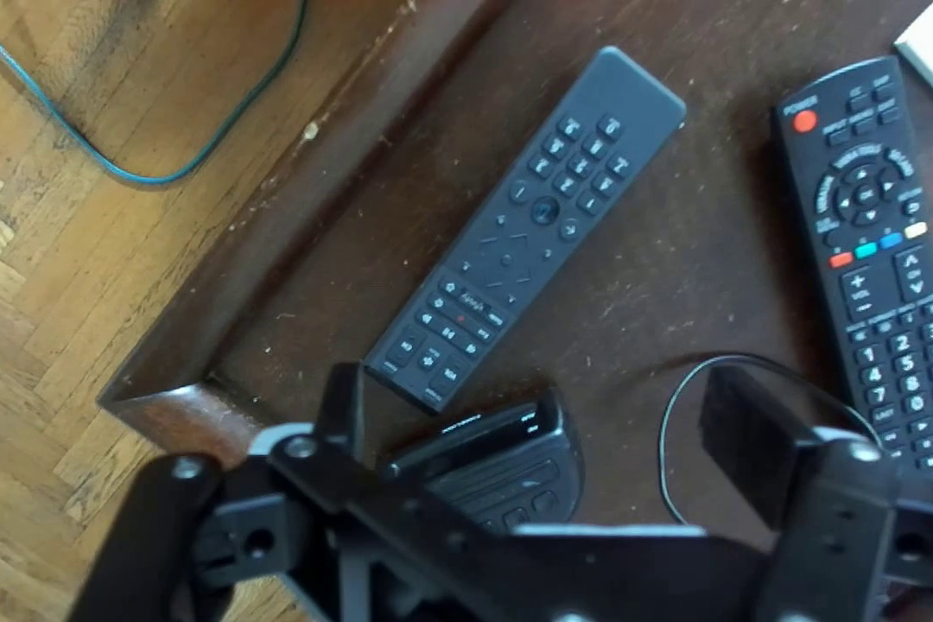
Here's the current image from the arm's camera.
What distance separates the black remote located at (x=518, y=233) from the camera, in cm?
~27.6 centimeters

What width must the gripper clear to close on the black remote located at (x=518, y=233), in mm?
~45 millimeters

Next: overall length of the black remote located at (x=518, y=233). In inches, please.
~6.9 inches

